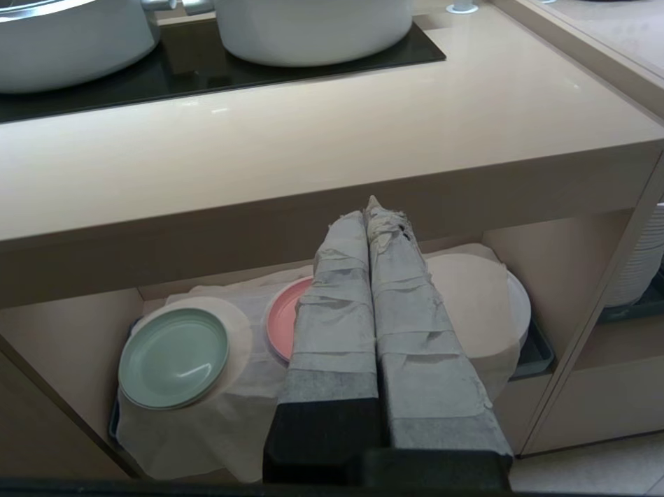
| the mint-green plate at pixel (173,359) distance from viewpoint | 787 millimeters. |
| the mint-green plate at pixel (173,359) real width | 189 millimeters. |
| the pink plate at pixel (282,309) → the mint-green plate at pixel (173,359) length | 210 millimeters. |
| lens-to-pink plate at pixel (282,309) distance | 839 millimeters. |
